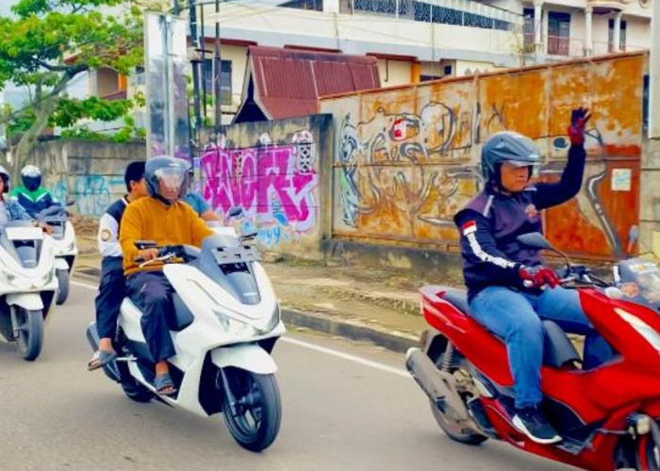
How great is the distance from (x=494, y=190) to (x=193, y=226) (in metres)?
2.19

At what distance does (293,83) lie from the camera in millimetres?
22312

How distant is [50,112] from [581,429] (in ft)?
73.7

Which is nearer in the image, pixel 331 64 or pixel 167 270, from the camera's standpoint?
pixel 167 270

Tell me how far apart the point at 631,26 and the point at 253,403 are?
43.4 metres

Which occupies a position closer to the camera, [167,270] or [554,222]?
[167,270]

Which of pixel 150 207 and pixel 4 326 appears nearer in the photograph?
pixel 150 207

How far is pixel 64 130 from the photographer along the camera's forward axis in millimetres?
29062

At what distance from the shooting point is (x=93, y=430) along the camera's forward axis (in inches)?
227

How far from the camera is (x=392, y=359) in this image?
8.28 metres

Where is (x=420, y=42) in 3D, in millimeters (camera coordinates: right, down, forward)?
(3784, -8020, 38312)

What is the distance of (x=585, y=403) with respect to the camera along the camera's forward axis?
168 inches

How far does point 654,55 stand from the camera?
352 inches

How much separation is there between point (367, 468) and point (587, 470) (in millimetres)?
1199

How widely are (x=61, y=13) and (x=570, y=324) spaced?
2084 centimetres

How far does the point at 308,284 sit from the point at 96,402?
659 centimetres

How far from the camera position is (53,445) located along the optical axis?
17.9 ft

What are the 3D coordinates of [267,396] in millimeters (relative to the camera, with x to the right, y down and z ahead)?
(-341, 874, 5008)

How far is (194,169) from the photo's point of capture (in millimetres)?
17062

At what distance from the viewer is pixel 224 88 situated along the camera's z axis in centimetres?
3416

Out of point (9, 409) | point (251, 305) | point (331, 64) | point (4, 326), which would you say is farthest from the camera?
point (331, 64)

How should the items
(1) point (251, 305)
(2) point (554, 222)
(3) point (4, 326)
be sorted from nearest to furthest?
(1) point (251, 305), (3) point (4, 326), (2) point (554, 222)

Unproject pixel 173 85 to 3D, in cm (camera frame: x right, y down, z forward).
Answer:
(-267, -257, 1574)
